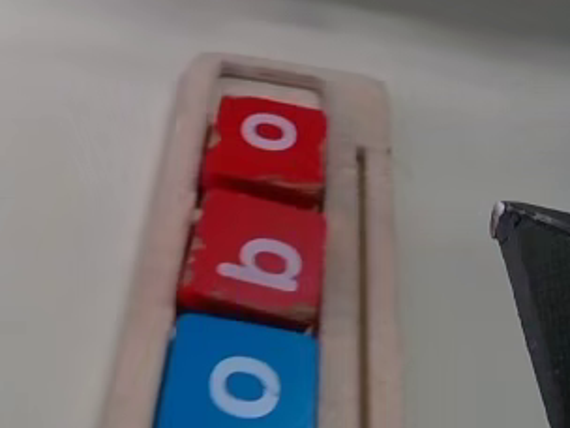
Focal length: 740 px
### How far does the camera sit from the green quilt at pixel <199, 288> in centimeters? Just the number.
No green quilt visible.

### Give a pixel on the long pale-wood tray, and its distance along the optical axis in centimeters.
<364, 282>, 18.3 cm

